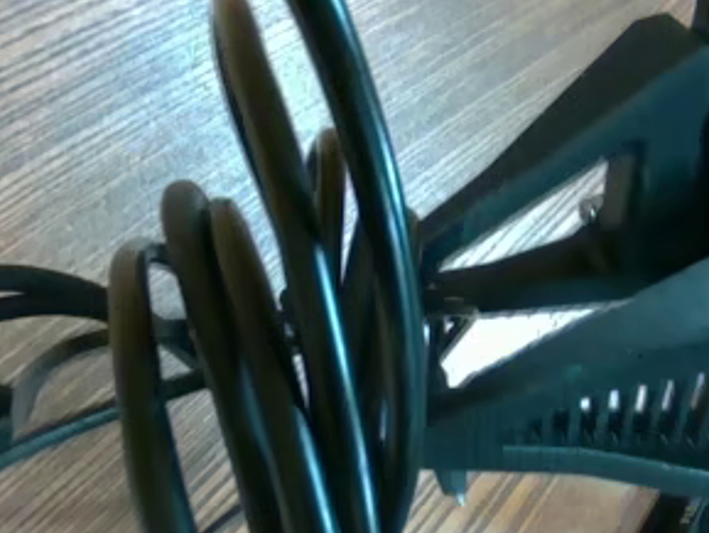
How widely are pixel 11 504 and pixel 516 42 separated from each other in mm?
286

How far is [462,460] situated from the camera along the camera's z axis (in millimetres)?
133

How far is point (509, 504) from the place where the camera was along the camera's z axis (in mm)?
361

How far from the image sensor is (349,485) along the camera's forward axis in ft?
0.26

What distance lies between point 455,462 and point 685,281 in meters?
0.05

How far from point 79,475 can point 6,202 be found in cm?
8.0

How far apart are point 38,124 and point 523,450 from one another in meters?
0.17

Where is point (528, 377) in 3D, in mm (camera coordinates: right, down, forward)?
(27, 17, 122)

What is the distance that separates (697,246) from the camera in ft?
0.56

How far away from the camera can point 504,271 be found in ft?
0.56

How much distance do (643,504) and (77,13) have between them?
0.38 m

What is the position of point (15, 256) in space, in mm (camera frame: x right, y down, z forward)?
(-93, -3, 219)

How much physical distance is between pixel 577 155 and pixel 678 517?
355mm

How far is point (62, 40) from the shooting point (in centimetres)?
23.1

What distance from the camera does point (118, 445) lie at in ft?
0.77

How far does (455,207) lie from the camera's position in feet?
0.50

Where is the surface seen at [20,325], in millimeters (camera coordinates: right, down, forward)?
(-92, 16, 218)

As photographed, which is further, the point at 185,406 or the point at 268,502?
the point at 185,406

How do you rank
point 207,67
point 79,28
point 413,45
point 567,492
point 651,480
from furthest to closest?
1. point 567,492
2. point 413,45
3. point 207,67
4. point 79,28
5. point 651,480

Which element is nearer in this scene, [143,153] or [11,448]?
[11,448]

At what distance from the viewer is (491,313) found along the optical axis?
0.17 m

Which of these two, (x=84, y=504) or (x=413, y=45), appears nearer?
(x=84, y=504)

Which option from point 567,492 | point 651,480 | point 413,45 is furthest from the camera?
point 567,492
